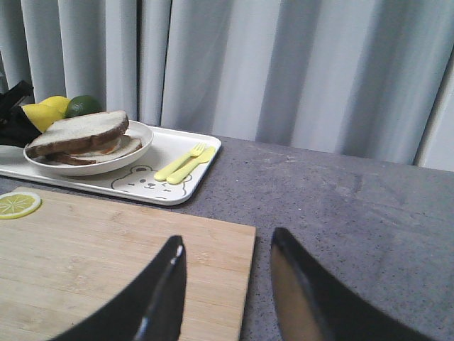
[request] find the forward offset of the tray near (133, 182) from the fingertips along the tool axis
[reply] 0.392 metres
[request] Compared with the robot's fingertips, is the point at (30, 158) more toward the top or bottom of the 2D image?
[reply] Top
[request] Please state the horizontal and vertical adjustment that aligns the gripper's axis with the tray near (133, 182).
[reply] Left 0.147 metres and down 0.146 metres
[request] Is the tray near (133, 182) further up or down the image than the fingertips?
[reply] Up
